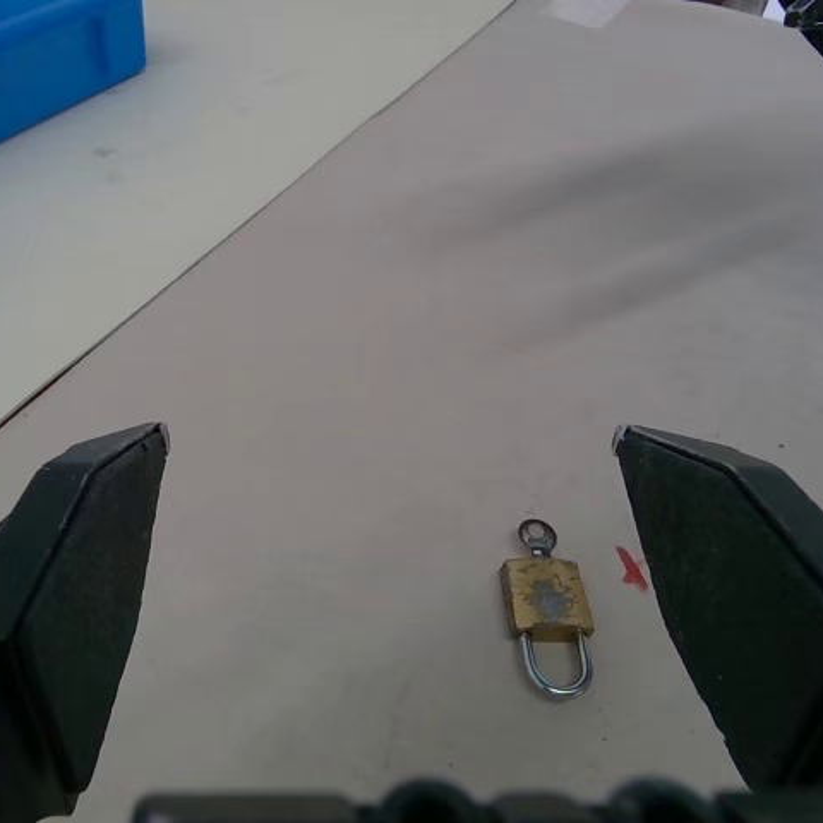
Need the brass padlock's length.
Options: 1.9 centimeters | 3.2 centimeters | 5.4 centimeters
5.4 centimeters
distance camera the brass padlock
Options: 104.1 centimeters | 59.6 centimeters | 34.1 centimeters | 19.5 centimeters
19.5 centimeters
